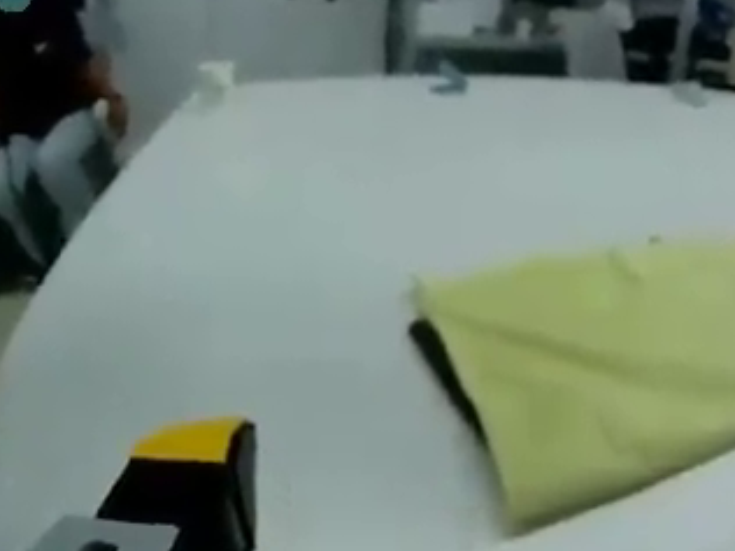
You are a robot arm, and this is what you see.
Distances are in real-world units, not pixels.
what is distance between the spot at (440, 312) and the spot at (477, 303)
~30 mm

Find the depth of the spot at (103, 331).
I'd say 354 mm.

Camera-to-spot at (140, 110) range?
2304 mm.

I'd like the distance from the camera to the spot at (440, 312).
Its depth is about 346 mm.

Need depth of the spot at (477, 303) from the camera.
It's 354 mm away.

How far is the spot at (175, 233) to the spot at (594, 63)?
That's roughly 1966 mm.

The spot at (175, 233): more than 260 mm from the lens or not?
yes

Which object, the spot at (554, 473) or the spot at (594, 63), has more distance to the camera?
The spot at (594, 63) is the more distant one.

